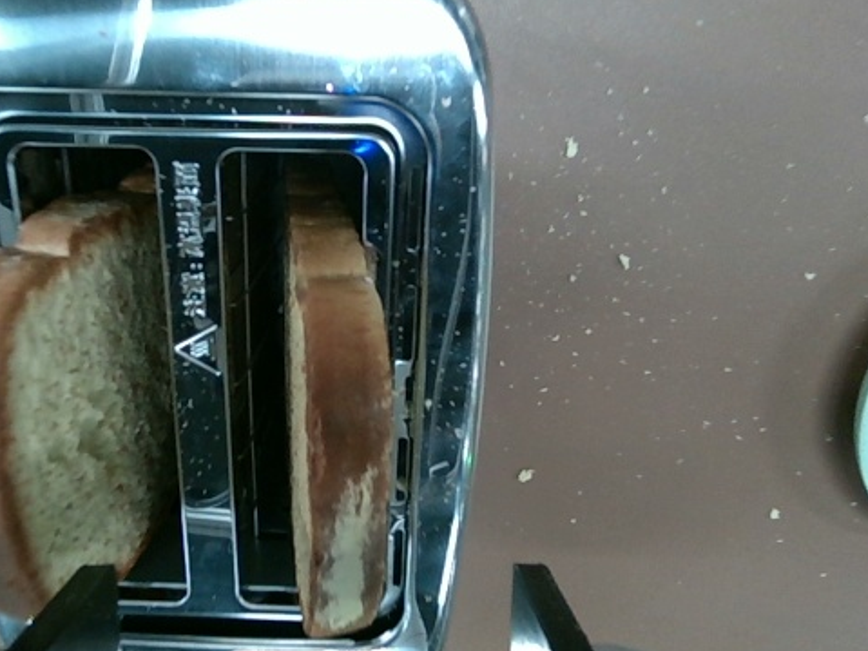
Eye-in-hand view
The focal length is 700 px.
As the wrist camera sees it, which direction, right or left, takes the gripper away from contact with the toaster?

Right

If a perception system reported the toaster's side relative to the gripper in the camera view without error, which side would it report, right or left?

Left

